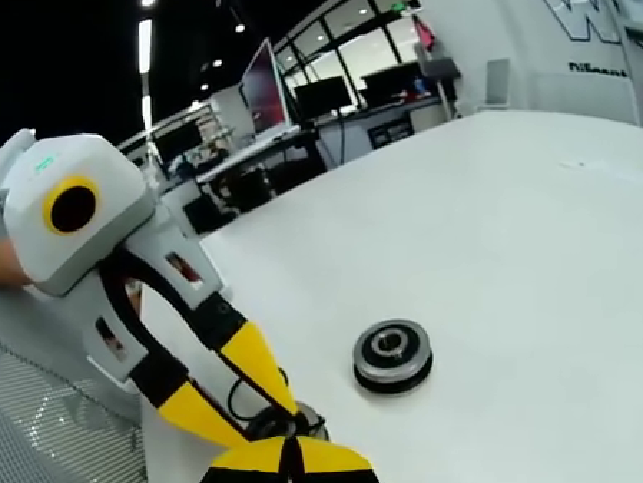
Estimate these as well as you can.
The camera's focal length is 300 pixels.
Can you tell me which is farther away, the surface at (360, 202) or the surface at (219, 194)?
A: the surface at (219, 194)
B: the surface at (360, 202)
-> A
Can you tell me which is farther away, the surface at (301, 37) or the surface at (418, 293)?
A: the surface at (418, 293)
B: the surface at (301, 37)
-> B
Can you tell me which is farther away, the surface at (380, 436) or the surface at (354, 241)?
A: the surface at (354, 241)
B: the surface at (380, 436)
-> A
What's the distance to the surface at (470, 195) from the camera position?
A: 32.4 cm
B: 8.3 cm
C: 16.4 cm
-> A
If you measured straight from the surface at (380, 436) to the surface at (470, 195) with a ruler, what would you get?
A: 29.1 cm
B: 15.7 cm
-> A
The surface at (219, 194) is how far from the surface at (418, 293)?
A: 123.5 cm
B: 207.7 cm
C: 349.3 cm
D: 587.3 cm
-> C
